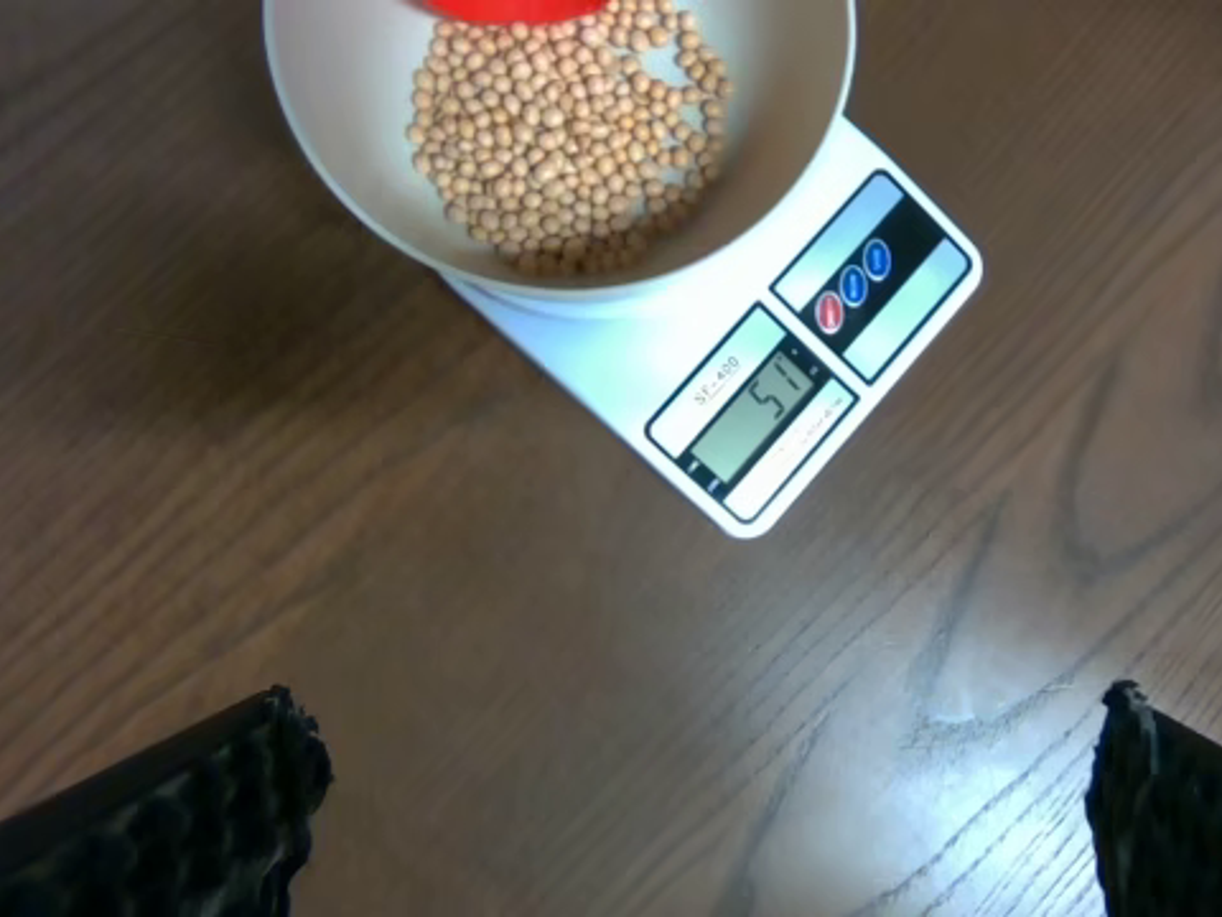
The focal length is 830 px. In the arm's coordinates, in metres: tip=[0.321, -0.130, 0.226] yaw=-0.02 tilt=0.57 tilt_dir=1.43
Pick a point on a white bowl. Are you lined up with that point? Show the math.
White bowl: pixel (347, 47)
Where the gripper would land: (662, 610)
Error right in the image ≈ -0.103 m
Error up in the image ≈ 0.176 m
Image right, in the arm's axes = (cos(yaw), sin(yaw)) = (cos(-0.02), sin(-0.02)) = (1.000, -0.020)
Image up, in the arm's axes = (-sin(yaw), cos(yaw)) = (0.020, 1.000)
Move = error right × image right + error up × image up = -0.103 × (1.000, -0.020) + 0.176 × (0.020, 1.000) = (-0.099, 0.178) m
Target = tip + move = (0.321, -0.130) + (-0.099, 0.178) = (0.222, 0.048) m
Length of the move = √((-0.099)² + 0.178²) = 0.204 m
Lined up (within 0.02 m)? 0.204 ≥ 0.02, so no
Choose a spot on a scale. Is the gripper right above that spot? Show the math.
Scale: pixel (739, 373)
Where the gripper would land: (662, 610)
Error right in the image ≈ 0.027 m
Error up in the image ≈ 0.091 m
Image right, in the arm's axes = (cos(yaw), sin(yaw)) = (cos(-0.02), sin(-0.02)) = (1.000, -0.020)
Image up, in the arm's axes = (-sin(yaw), cos(yaw)) = (0.020, 1.000)
Move = error right × image right + error up × image up = 0.027 × (1.000, -0.020) + 0.091 × (0.020, 1.000) = (0.029, 0.090) m
Target = tip + move = (0.321, -0.130) + (0.029, 0.090) = (0.350, -0.040) m
Length of the move = √(0.029² + 0.090²) = 0.095 m
Lined up (within 0.02 m)? 0.095 ≥ 0.02, so no
